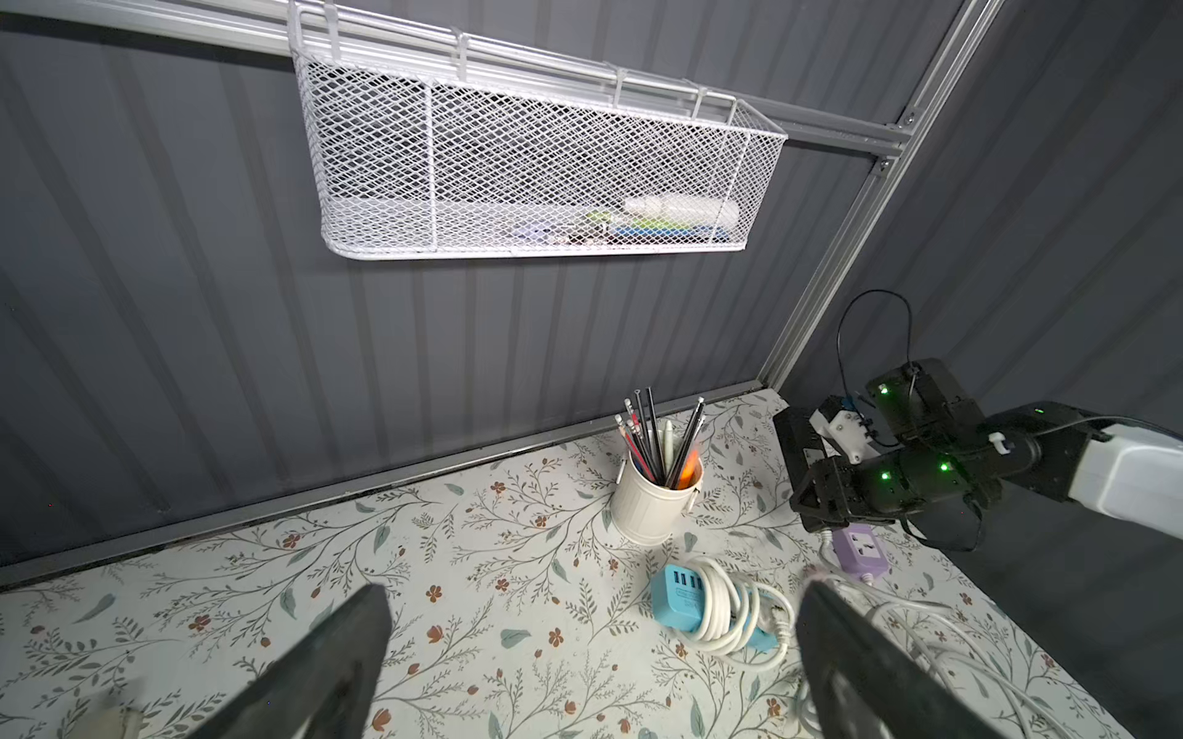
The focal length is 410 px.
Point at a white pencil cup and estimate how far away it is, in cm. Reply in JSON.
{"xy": [647, 506], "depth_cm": 50.5}
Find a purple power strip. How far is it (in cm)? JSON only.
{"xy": [860, 552], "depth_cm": 57.2}
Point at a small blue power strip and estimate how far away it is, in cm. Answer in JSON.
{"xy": [675, 589], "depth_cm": 44.7}
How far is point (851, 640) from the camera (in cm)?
7.8
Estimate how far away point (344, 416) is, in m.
0.502
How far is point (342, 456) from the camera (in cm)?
53.5
